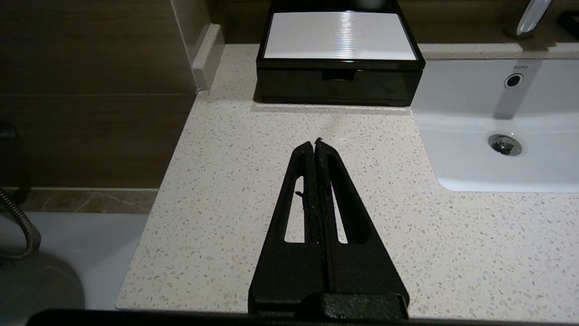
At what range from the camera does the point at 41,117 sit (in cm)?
49.8

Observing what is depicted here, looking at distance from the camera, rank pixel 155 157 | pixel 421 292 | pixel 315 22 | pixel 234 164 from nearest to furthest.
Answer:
pixel 421 292 < pixel 234 164 < pixel 315 22 < pixel 155 157

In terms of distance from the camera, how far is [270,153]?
36.4cm

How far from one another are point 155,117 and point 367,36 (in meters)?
0.36

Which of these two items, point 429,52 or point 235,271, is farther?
point 429,52

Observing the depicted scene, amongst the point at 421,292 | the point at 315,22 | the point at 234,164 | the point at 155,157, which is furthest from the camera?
the point at 155,157

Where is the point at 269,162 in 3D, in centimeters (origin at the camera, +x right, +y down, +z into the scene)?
(-2.3, -0.7, 35.4)

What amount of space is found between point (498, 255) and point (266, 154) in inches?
10.29

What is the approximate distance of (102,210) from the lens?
0.61 m

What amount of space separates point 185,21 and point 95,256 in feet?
1.43

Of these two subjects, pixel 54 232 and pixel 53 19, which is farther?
pixel 54 232

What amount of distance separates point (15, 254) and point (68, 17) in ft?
1.58

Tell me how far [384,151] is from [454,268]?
15.0cm

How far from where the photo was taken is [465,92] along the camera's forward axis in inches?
22.10

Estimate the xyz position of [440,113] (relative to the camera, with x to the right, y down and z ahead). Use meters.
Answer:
(0.307, -0.112, 0.593)

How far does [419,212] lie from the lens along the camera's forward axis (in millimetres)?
306

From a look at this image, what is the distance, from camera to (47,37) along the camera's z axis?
0.39m

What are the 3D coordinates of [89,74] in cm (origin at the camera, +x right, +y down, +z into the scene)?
(-29.2, -13.9, 42.7)

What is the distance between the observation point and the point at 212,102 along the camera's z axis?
431 mm

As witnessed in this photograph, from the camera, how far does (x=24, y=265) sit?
0.59 metres

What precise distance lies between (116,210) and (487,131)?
783 mm

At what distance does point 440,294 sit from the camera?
25.4 cm

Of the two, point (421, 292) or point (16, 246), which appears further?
point (16, 246)
